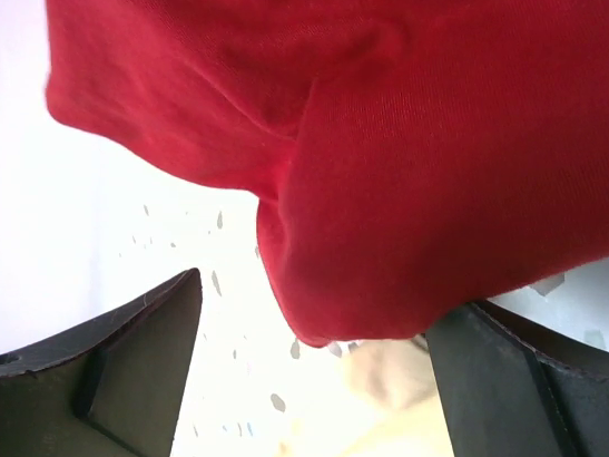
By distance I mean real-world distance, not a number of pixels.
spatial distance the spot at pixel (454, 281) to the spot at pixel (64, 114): 18.5 centimetres
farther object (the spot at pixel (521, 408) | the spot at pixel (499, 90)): The spot at pixel (499, 90)
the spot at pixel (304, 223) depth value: 14.0 centimetres
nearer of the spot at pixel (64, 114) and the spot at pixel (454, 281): The spot at pixel (454, 281)
